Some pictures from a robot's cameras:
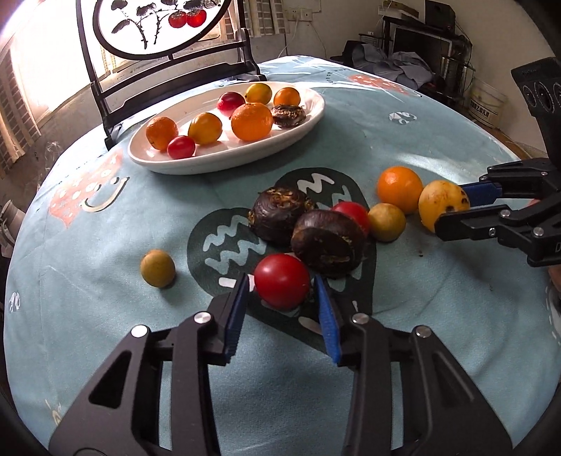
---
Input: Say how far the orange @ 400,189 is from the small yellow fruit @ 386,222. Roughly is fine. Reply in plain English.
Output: distance from the orange @ 400,189 to the small yellow fruit @ 386,222 is roughly 30 millimeters
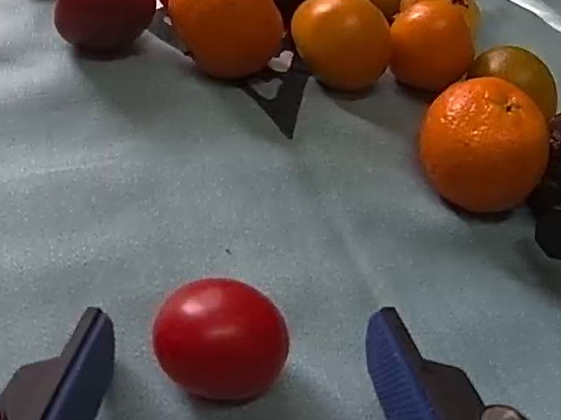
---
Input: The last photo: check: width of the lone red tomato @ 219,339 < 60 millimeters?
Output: Yes.
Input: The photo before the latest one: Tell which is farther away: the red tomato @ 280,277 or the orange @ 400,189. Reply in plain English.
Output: For the red tomato @ 280,277 versus the orange @ 400,189, the deeper object is the orange.
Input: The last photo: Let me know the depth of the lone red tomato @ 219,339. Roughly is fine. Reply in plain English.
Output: Seen from the camera, the lone red tomato @ 219,339 lies at a depth of 108 millimeters.
